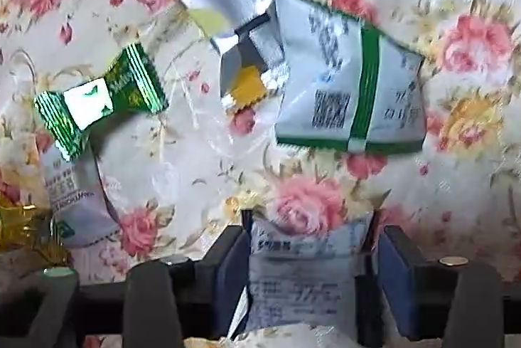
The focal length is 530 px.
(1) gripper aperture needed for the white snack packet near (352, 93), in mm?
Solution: In reality, the white snack packet near (352, 93) is 45 millimeters wide.
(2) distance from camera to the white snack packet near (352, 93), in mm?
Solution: Measured from the camera, the white snack packet near (352, 93) is 176 millimeters away.
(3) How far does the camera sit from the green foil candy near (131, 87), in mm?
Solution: The estimated depth of the green foil candy near (131, 87) from the camera is 229 millimeters.
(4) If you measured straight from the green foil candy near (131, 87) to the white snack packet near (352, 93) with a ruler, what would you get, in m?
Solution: The segment joining the green foil candy near (131, 87) and the white snack packet near (352, 93) has a length of 0.109 meters.
